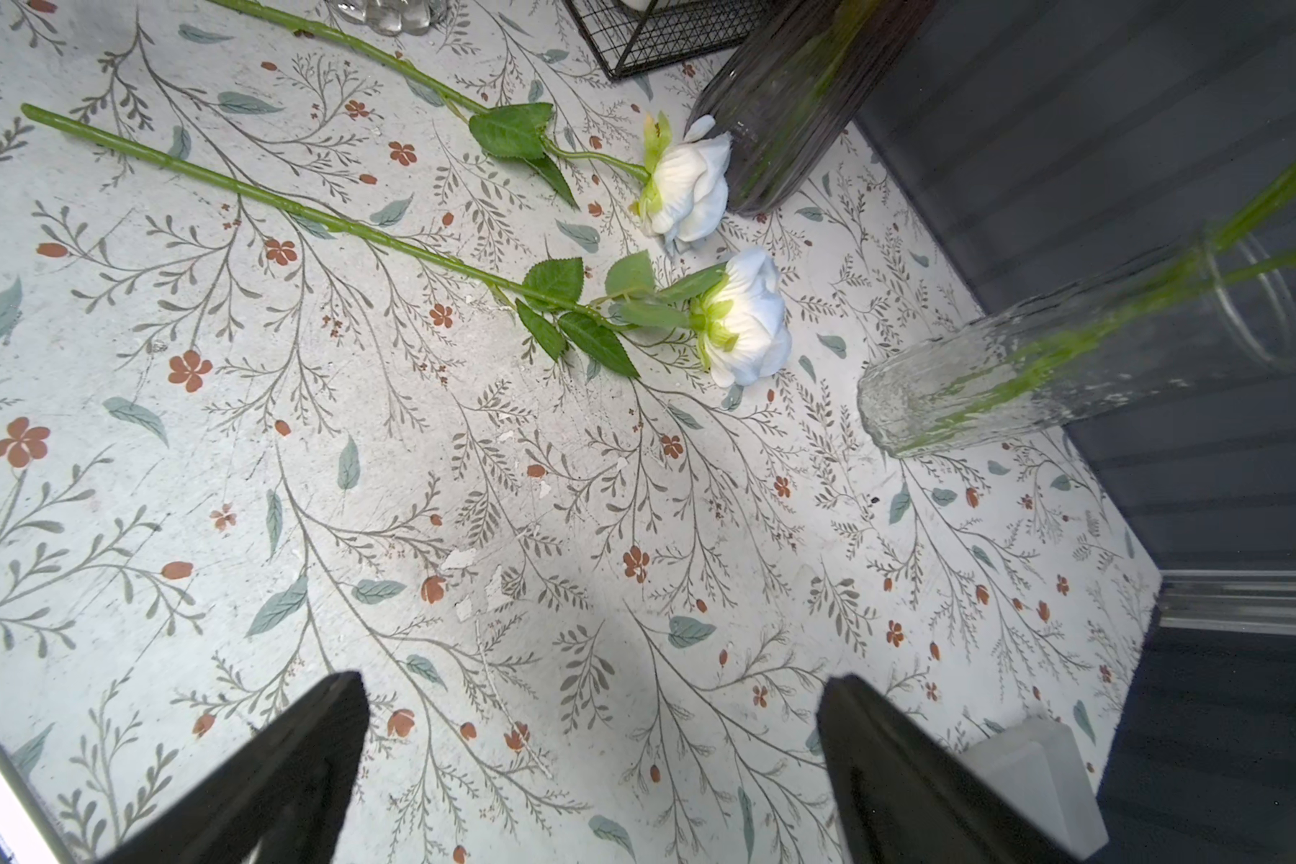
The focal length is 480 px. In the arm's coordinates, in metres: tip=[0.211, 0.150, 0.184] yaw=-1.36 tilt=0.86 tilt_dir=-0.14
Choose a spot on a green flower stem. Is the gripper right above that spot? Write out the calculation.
Green flower stem: pixel (65, 124)
Going straight down, the gripper lands at: (476, 636)
Error right in the image: about -0.216 m
Error up in the image: about 0.217 m
Image right, in the arm's axes = (cos(yaw), sin(yaw)) = (cos(-1.36), sin(-1.36)) = (0.209, -0.978)
Image up, in the arm's axes = (-sin(yaw), cos(yaw)) = (0.978, 0.209)
Move = error right * image right + error up * image up = -0.216 * (0.209, -0.978) + 0.217 * (0.978, 0.209) = (0.167, 0.257) m
Target = tip + move = (0.211, 0.150) + (0.167, 0.257) = (0.378, 0.407) m
Distance to move = sqrt(0.167^2 + 0.257^2) = 0.306 m
Lined up (within 0.02 m)? 0.306 >= 0.02, so no
